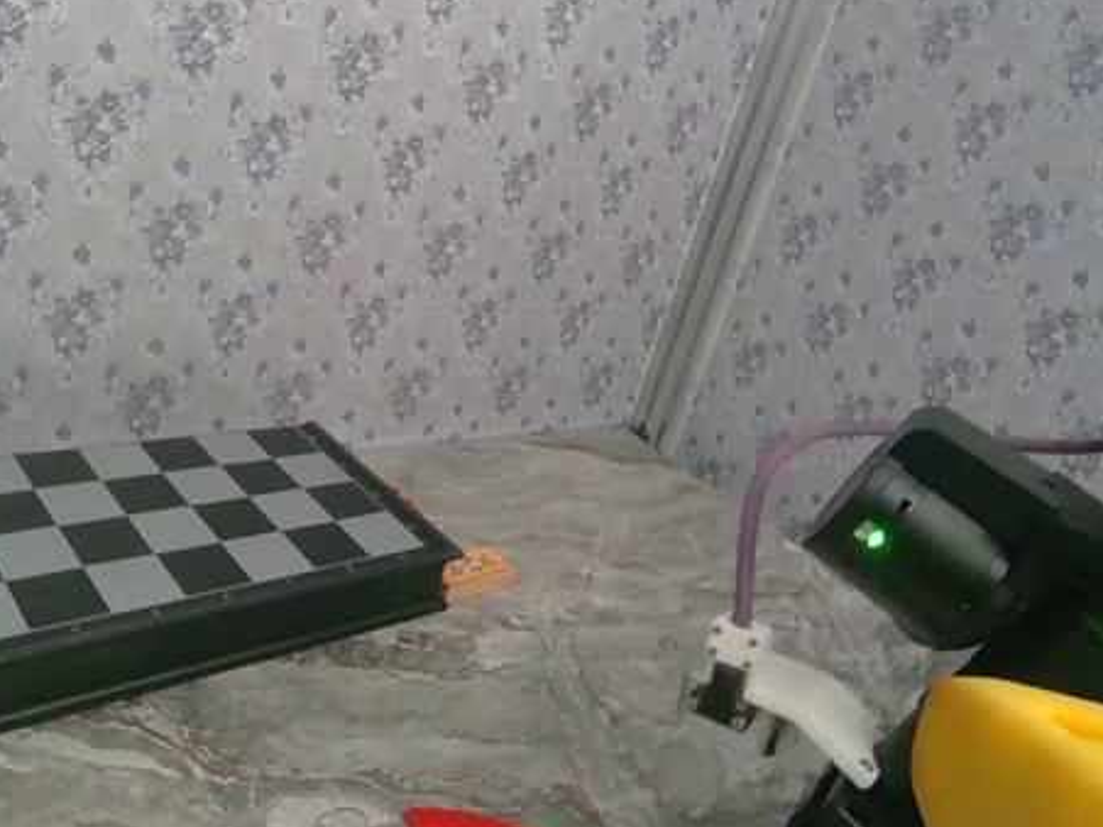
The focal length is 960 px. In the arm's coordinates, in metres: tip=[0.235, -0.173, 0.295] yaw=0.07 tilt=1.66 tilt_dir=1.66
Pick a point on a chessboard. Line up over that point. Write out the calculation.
Chessboard: pixel (47, 583)
Spot straight below the gripper: below the image
Error right in the image ≈ -0.137 m
Error up in the image ≈ 0.336 m
Image right, in the arm's axes = (cos(yaw), sin(yaw)) = (cos(0.07), sin(0.07)) = (0.998, 0.070)
Image up, in the arm's axes = (-sin(yaw), cos(yaw)) = (-0.070, 0.998)
Move = error right · image right + error up · image up = -0.137 · (0.998, 0.070) + 0.336 · (-0.070, 0.998) = (-0.160, 0.326) m
Target = tip + move = (0.235, -0.173) + (-0.160, 0.326) = (0.075, 0.153) m
Length of the move = √((-0.160)² + 0.326²) = 0.363 m
Lined up to begin with (within 0.02 m)? 0.363 ≥ 0.02, so no
